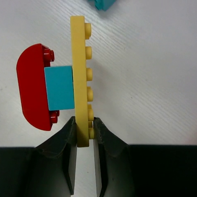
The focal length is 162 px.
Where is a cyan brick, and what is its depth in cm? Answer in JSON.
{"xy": [58, 87], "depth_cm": 11.6}
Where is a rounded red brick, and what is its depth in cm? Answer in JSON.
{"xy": [33, 87], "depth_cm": 11.7}
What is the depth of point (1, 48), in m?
0.208
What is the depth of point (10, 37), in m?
0.205
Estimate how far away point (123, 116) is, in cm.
19.0
